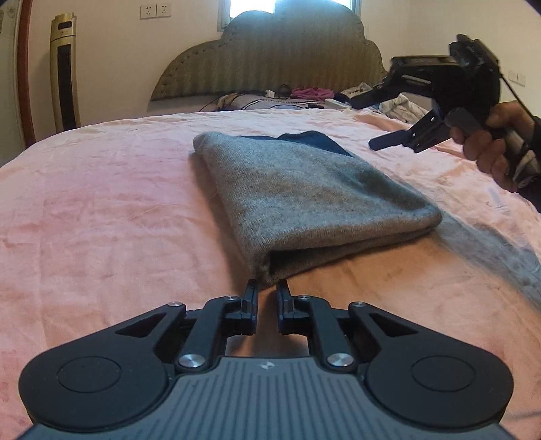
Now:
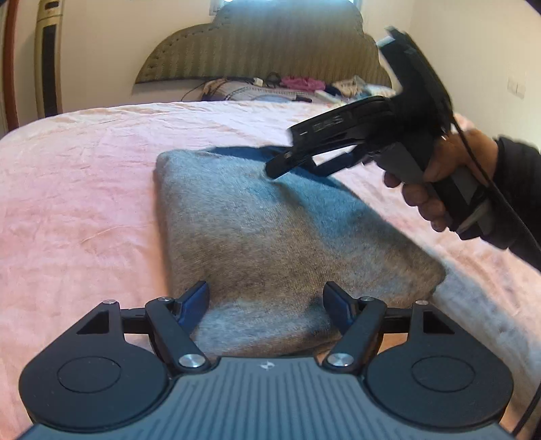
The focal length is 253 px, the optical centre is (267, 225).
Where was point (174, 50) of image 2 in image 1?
[186, 67]
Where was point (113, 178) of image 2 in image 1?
[153, 170]
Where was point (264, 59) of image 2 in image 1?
[273, 72]
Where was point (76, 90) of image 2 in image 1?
[92, 108]
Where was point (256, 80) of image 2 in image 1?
[268, 92]
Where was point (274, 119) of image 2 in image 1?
[292, 123]
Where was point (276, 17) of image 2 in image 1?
[281, 30]
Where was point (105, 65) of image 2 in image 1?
[120, 84]
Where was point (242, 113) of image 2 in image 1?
[262, 119]
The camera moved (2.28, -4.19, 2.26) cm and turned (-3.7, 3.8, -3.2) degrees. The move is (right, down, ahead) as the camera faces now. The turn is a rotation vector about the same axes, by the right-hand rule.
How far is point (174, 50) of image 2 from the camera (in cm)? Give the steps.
Same point in image 1: (186, 67)
Lens distortion: too large to triangulate
Depth by eye ≈ 99.8 cm
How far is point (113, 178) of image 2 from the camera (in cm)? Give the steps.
Same point in image 1: (153, 170)
Lens distortion: too large to triangulate
Depth by eye ≈ 26.2 cm
